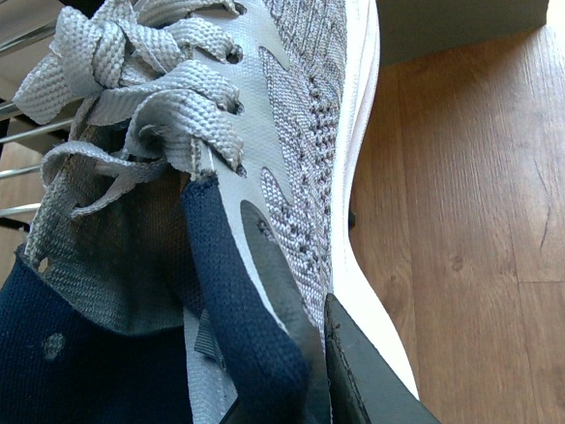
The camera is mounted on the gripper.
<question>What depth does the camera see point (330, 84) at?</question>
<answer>4.9in</answer>
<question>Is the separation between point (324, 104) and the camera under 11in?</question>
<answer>Yes</answer>
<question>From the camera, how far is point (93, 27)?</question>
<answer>3.4in</answer>
